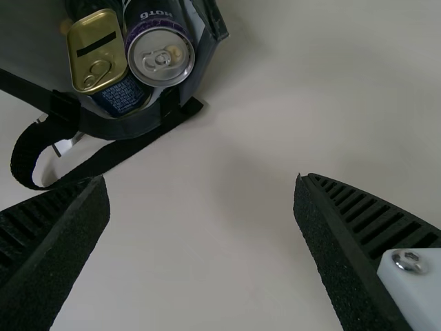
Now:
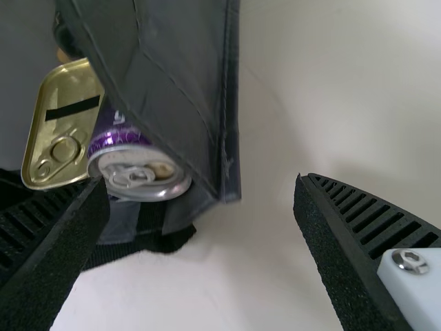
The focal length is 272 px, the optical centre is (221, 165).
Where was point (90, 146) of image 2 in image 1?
[128, 38]
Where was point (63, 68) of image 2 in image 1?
[81, 22]
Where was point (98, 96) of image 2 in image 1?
[113, 32]
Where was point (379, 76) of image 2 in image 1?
out of view
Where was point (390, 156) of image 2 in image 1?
[318, 32]
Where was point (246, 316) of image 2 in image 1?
[248, 143]
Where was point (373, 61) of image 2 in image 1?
out of view
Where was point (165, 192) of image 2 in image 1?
[178, 72]
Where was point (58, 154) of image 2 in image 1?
[96, 71]
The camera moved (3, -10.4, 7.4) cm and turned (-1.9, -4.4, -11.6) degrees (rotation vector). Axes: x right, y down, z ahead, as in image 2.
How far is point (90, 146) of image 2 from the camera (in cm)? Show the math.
Same point in image 1: (128, 38)
Lens distortion: small
With the camera's turn undone = (128, 38) rotated by (1.9, 4.4, 11.6) degrees = (177, 15)
Shift in y = 15 - 146 = -131 px
Pixels from centre = 15 - 165 = -150 px
Depth = (focal length * move down - pixels from centre * move ahead) / shift = (272 * (-10.4) - (-150) * 7.4) / (-131) = (-2828.8 - (-1110)) / (-131) = -1718.8 / (-131) = 13.1 cm
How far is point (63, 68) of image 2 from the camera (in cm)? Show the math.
Same point in image 1: (81, 22)
Lens distortion: small
With the camera's turn undone = (81, 22) rotated by (1.9, 4.4, 11.6) degrees = (136, -8)
Shift in y = -8 - 68 = -76 px
Pixels from centre = -8 - 165 = -173 px
Depth = (focal length * move down - pixels from centre * move ahead) / shift = (272 * (-10.4) - (-173) * 7.4) / (-76) = (-2828.8 - (-1280.2)) / (-76) = -1548.6 / (-76) = 20.4 cm
